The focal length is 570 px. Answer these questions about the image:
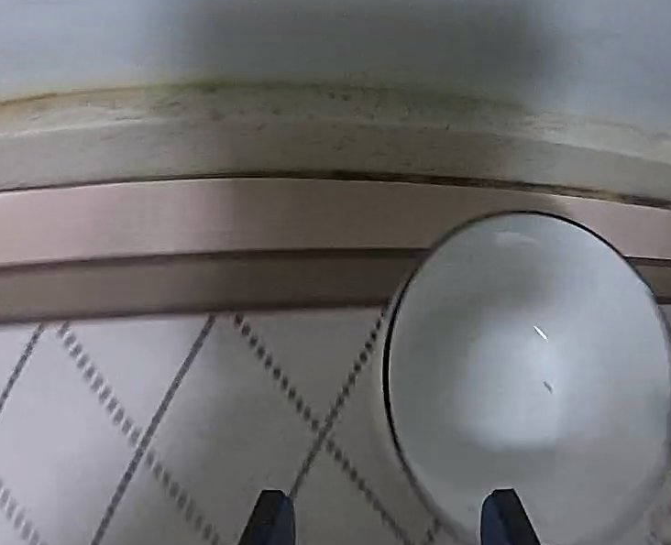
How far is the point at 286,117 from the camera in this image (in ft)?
0.639

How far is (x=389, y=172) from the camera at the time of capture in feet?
0.779

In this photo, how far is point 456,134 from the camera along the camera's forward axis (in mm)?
213

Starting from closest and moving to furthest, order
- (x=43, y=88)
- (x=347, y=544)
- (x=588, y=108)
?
(x=43, y=88)
(x=347, y=544)
(x=588, y=108)

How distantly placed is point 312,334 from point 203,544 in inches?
3.52

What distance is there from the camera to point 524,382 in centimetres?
19.7

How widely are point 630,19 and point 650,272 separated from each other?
15.0 centimetres

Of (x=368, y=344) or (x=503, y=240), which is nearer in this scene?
(x=503, y=240)

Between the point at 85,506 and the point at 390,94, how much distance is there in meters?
0.188

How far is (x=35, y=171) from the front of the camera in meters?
0.196

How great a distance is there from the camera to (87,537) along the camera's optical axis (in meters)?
0.174

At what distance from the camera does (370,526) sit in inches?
7.78

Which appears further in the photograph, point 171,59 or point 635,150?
point 635,150

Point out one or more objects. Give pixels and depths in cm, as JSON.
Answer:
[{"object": "white bowl", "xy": [527, 376], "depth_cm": 19.7}, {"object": "checked tablecloth", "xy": [12, 468], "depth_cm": 17.4}]

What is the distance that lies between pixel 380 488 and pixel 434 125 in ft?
0.461

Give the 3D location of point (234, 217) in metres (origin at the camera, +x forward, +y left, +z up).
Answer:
(0.217, 0.040, 0.022)

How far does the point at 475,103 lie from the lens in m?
0.210

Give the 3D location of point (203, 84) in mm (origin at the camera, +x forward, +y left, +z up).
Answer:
(187, 47, 67)
